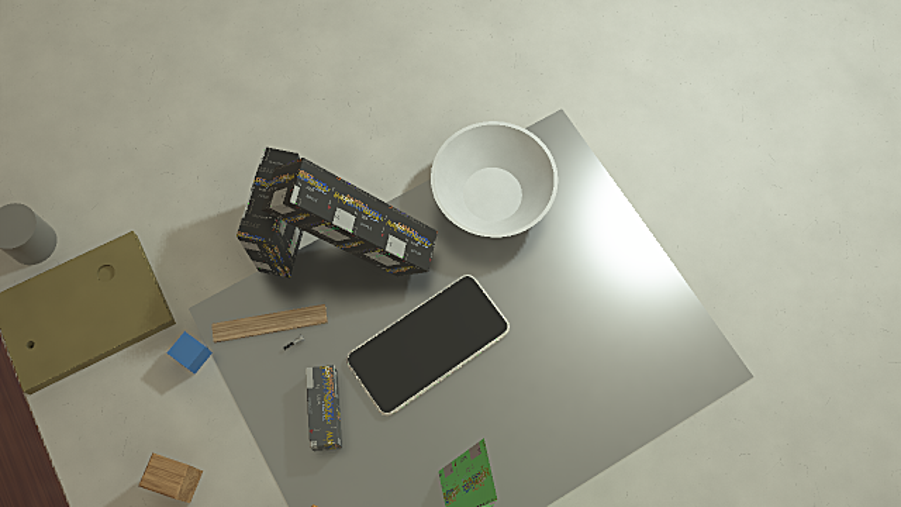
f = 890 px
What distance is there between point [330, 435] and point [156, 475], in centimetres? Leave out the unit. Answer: 15.3
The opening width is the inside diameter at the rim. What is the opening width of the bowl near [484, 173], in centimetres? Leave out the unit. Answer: 11.8
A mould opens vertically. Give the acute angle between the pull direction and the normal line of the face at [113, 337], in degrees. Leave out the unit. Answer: 1
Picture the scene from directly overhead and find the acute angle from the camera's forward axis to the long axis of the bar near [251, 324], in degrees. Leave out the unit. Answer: 80
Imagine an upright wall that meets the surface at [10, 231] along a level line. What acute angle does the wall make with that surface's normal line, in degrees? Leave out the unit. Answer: 0
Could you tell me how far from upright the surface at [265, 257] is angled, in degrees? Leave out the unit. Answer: 0
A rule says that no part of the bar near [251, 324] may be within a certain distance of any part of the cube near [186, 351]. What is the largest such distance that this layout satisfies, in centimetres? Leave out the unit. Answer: 0.9
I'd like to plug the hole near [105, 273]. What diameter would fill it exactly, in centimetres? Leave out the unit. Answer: 1.8
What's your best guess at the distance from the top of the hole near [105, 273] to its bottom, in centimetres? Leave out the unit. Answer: 0.4
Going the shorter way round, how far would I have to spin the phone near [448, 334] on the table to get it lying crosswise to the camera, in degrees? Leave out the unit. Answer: 35
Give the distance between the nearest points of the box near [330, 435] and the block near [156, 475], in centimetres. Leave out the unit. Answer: 10.3
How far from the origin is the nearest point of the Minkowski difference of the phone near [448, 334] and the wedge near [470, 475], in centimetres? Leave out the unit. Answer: 6.8
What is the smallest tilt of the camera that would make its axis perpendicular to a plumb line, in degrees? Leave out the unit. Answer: 70
